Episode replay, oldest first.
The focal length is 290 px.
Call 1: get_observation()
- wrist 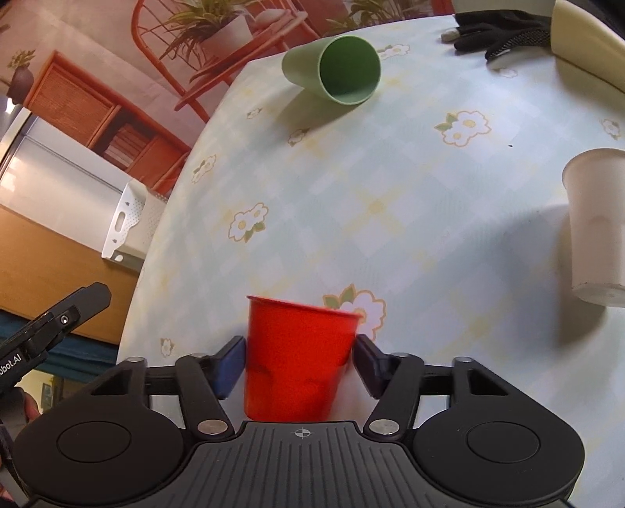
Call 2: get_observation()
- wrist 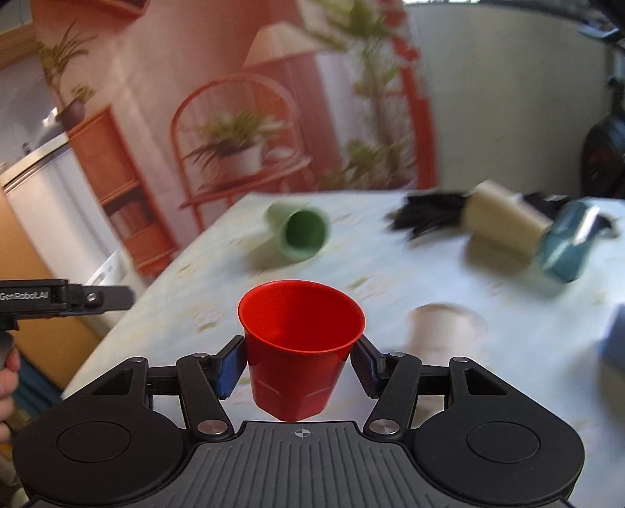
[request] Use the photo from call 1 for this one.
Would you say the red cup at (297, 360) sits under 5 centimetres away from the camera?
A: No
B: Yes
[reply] A
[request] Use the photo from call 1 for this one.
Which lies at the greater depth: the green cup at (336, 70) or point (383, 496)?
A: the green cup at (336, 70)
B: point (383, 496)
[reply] A
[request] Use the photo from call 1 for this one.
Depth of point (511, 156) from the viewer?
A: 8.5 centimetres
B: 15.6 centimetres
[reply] B
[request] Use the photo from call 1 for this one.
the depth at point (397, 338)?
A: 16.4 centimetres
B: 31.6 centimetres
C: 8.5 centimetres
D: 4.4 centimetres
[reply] A
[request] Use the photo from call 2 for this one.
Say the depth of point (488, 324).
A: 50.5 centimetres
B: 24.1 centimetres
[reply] B
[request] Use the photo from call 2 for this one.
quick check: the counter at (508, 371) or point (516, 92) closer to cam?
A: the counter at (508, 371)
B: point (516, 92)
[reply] A
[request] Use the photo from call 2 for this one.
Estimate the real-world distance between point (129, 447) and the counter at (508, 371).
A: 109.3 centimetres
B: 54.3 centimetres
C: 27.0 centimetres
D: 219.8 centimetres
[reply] C
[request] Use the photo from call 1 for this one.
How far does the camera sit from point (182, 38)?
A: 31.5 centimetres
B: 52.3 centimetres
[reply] B
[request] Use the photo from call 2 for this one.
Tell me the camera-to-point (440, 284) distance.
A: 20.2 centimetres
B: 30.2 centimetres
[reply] B
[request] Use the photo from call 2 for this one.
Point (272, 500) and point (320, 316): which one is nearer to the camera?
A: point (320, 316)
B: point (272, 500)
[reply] B
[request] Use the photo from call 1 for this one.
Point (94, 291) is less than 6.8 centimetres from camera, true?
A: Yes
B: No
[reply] B
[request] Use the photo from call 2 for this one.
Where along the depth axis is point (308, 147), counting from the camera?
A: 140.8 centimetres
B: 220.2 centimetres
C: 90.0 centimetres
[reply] C
